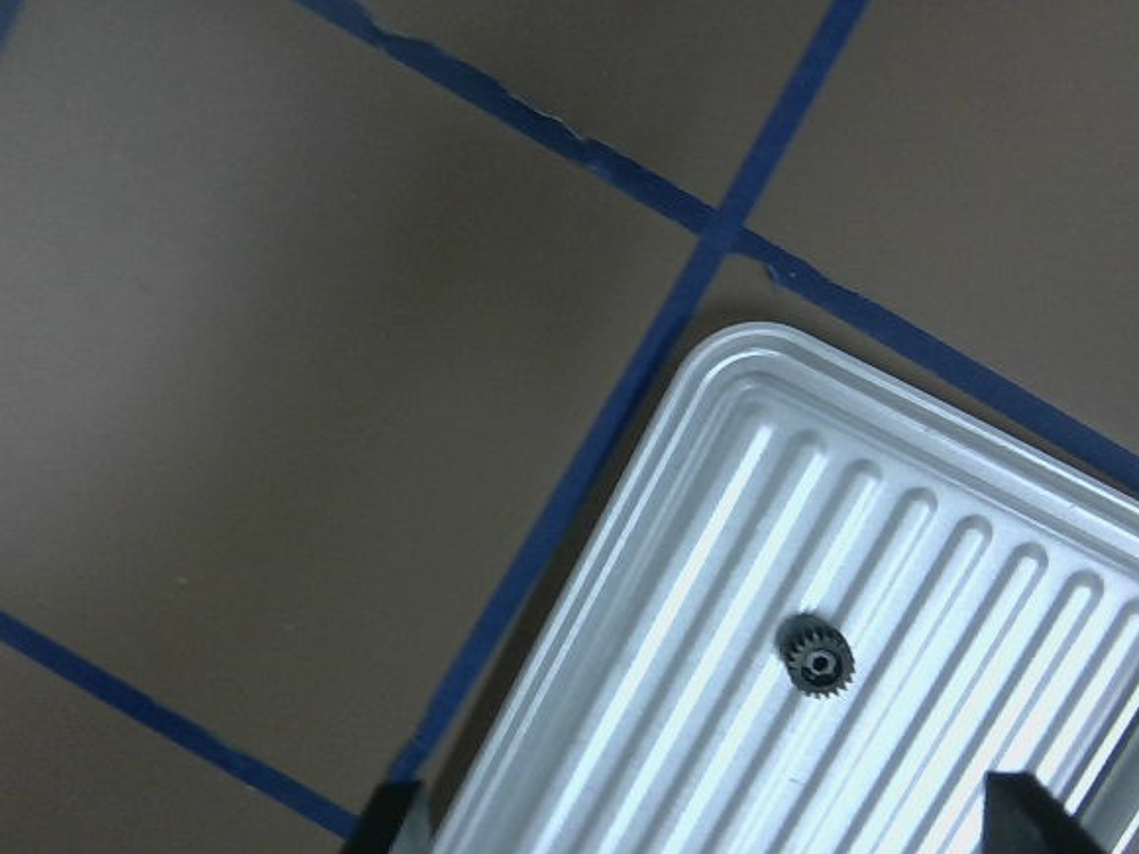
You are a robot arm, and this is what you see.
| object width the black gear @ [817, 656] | 20 mm. |
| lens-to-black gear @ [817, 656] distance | 293 mm. |
